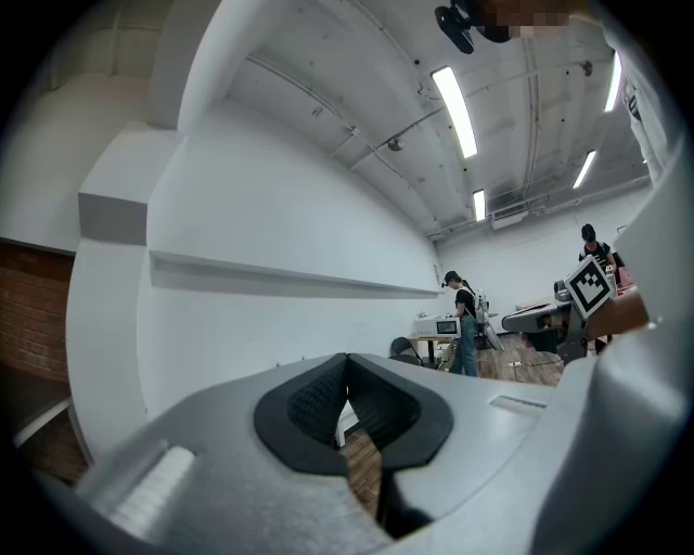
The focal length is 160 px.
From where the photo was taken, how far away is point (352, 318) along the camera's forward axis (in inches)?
64.02

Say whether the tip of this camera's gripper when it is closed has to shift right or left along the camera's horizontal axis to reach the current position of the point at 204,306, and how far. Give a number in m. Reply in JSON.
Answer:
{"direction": "left", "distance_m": 0.834}

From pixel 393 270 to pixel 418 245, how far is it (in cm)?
168.6

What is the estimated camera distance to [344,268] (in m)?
1.47

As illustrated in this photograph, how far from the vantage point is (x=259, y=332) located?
37.99 inches

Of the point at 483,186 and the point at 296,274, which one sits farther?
the point at 483,186

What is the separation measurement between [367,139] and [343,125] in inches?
13.16

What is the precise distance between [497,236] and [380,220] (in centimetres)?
413.0

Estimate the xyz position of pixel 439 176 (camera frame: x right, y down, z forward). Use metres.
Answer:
(1.715, -1.856, 2.527)

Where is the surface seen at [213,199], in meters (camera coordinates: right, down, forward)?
(-0.804, -0.456, 0.767)

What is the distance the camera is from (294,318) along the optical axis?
3.852 feet

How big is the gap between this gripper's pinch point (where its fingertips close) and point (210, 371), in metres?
1.09

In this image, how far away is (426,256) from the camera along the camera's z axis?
12.343 ft

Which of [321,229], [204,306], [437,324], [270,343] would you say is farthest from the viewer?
[437,324]

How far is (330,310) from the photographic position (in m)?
1.44

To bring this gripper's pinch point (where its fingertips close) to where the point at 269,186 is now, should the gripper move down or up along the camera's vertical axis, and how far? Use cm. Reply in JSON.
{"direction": "up", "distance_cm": 73.0}

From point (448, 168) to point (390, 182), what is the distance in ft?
3.80

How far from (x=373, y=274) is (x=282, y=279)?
991mm

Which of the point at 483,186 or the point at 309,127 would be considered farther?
the point at 483,186

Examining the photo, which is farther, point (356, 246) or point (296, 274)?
point (356, 246)

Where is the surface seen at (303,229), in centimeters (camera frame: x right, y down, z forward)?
(-34.6, -36.7, 123.4)

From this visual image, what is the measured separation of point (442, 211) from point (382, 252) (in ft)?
9.11

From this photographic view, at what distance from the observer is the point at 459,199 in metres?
3.15

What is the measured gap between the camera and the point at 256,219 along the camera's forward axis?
962 mm

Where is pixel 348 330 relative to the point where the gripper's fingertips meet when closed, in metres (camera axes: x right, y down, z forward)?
(0.005, 0.475, 1.434)

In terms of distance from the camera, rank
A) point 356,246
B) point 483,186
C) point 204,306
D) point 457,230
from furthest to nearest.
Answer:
point 457,230 > point 483,186 > point 356,246 > point 204,306

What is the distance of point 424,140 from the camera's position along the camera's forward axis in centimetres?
186.3
